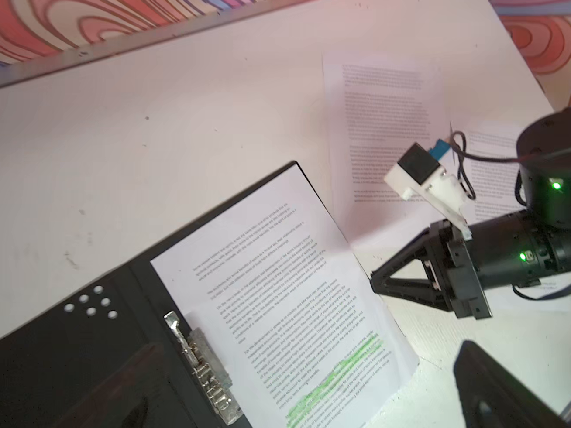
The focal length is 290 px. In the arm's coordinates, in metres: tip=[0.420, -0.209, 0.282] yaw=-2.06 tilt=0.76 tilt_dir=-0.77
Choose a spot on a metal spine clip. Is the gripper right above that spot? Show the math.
Metal spine clip: pixel (208, 370)
Where the gripper would land: (243, 303)
Error right in the picture ≈ -0.036 m
Error up in the picture ≈ -0.066 m
Picture right, in the arm's axes = (cos(yaw), sin(yaw)) = (cos(-2.06), sin(-2.06)) = (-0.470, -0.883)
Picture up, in the arm's axes = (-sin(yaw), cos(yaw)) = (0.883, -0.470)
Move = error right × picture right + error up × picture up = -0.036 × (-0.470, -0.883) + (-0.066) × (0.883, -0.470) = (-0.041, 0.063) m
New position = tip + move = (0.420, -0.209) + (-0.041, 0.063) = (0.379, -0.146) m
Distance to move = √((-0.041)² + 0.063²) = 0.075 m
Lined up (within 0.02 m)? 0.075 ≥ 0.02, so no
